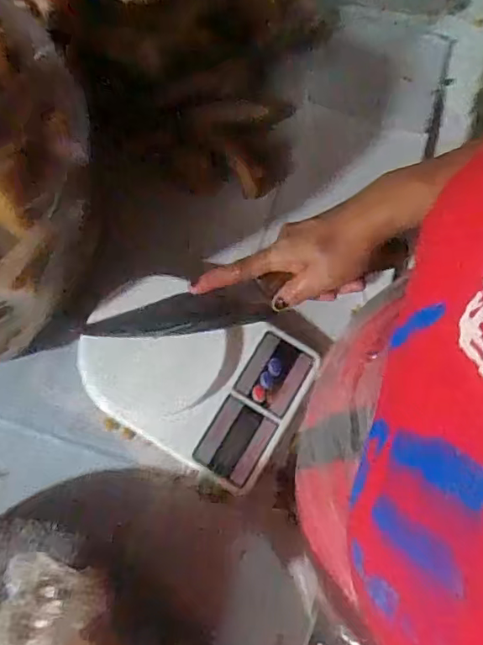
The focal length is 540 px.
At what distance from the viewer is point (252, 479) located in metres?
0.512

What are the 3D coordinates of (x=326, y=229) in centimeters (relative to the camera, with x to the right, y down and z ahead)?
(6.5, -7.1, 41.1)

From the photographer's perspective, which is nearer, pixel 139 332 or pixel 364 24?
pixel 139 332

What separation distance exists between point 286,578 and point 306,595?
0.021 meters

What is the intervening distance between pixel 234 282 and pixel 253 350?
116mm

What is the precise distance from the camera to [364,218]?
1.313ft

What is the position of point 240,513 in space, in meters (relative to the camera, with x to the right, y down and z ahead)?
(-0.001, 0.175, 0.505)

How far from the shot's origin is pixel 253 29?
600mm

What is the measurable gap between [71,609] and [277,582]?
19.7 centimetres

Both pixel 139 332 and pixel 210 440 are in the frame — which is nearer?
pixel 139 332

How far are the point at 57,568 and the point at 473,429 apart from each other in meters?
0.317

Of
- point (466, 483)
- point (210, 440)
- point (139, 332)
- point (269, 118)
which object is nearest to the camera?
point (466, 483)

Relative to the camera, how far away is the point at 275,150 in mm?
648

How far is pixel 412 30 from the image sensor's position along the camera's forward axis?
66.7cm

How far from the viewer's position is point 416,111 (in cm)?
62.2

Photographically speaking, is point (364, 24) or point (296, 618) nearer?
point (296, 618)

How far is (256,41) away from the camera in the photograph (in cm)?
61.8

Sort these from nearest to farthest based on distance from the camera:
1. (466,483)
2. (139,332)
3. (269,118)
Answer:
(466,483), (139,332), (269,118)

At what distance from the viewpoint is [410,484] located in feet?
0.677

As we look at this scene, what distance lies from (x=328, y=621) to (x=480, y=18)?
0.701 meters

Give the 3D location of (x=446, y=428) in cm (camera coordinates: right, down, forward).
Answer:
(7.7, 4.0, 20.6)

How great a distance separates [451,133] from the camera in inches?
24.54

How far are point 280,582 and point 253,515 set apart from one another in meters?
0.059
